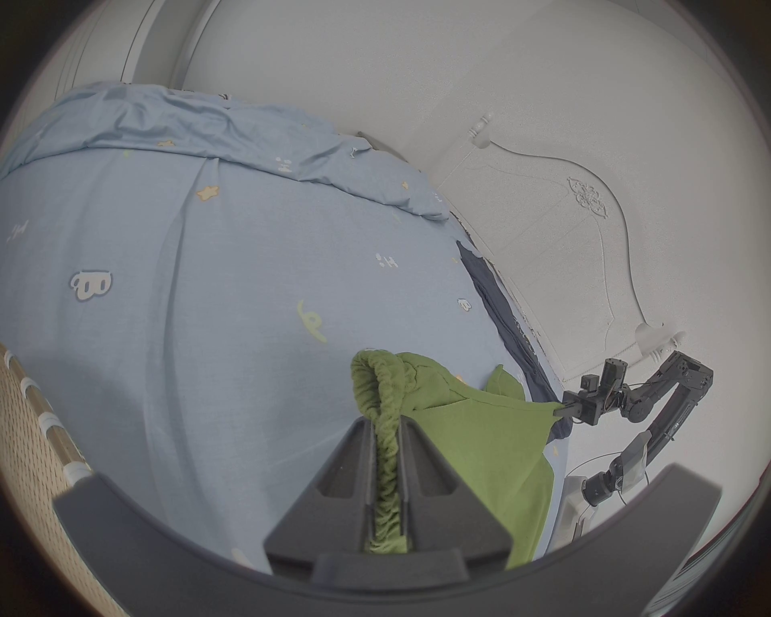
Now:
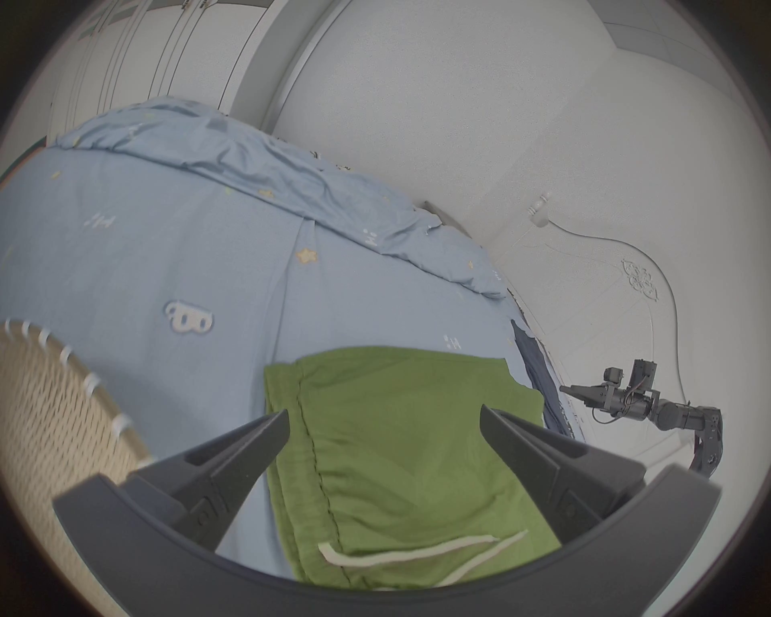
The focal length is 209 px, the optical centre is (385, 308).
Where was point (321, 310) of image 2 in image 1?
[223, 242]
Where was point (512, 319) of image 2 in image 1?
[457, 240]
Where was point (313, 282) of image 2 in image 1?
[215, 216]
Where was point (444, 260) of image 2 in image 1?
[374, 182]
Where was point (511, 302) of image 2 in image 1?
[455, 224]
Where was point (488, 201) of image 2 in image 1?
[426, 127]
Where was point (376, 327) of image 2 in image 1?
[291, 251]
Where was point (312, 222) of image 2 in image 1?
[216, 160]
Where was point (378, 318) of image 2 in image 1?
[293, 242]
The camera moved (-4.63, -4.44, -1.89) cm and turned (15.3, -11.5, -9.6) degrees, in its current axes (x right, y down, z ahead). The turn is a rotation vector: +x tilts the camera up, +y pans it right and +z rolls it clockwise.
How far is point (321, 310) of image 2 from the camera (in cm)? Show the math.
In image 1: (223, 242)
Lens distortion: too large to triangulate
Depth ≈ 25.9 cm
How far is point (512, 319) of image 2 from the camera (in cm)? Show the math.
In image 1: (457, 240)
Lens distortion: too large to triangulate
Depth ≈ 75.9 cm
